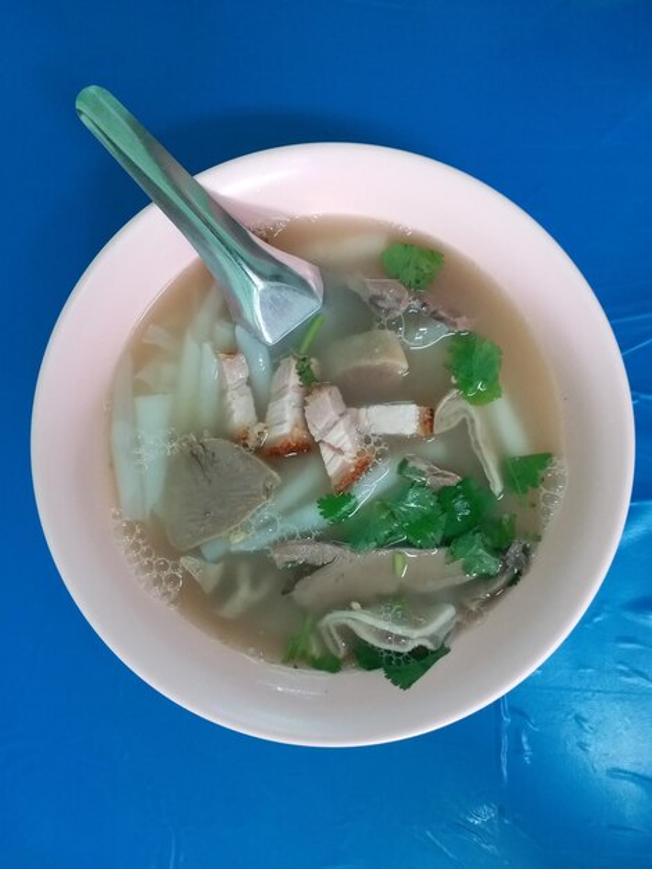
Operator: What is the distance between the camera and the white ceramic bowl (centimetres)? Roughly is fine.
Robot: 43 centimetres
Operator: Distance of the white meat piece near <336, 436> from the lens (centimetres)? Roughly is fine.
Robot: 44 centimetres
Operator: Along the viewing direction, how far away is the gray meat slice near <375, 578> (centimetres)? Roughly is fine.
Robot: 45 centimetres
